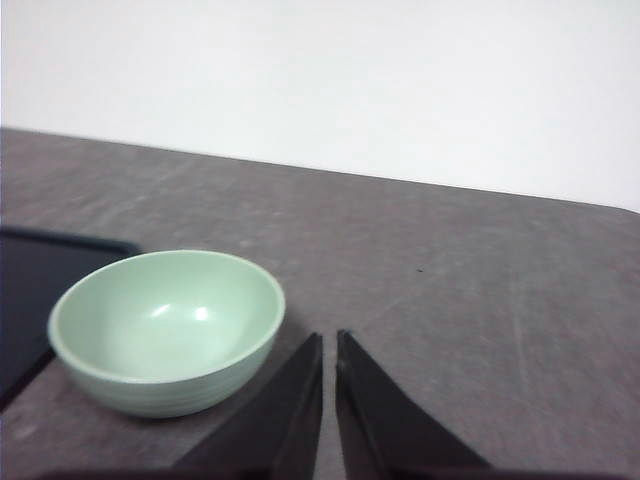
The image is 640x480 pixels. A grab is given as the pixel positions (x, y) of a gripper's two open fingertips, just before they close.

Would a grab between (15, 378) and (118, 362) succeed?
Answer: Yes

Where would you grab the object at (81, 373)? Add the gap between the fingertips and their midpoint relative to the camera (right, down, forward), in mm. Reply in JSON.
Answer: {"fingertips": [[224, 334], [309, 321]], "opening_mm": 61, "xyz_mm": [-43, 63, 320]}

